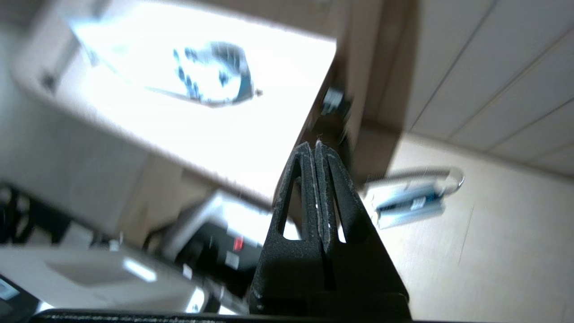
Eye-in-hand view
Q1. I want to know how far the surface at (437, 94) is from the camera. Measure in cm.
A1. Close to 67.9 centimetres.

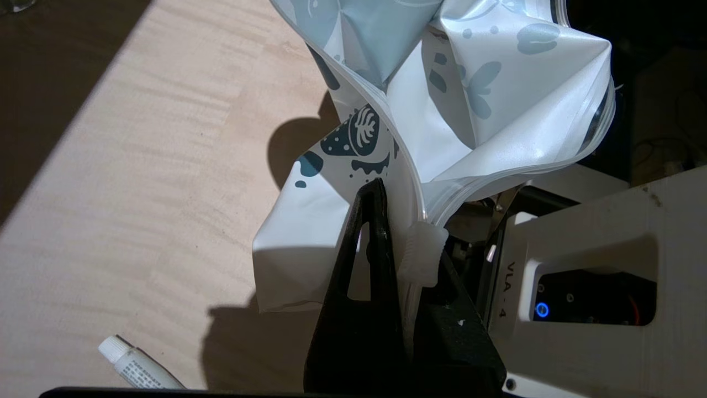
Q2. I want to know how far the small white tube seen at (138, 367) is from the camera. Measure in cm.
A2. Close to 17.8 centimetres.

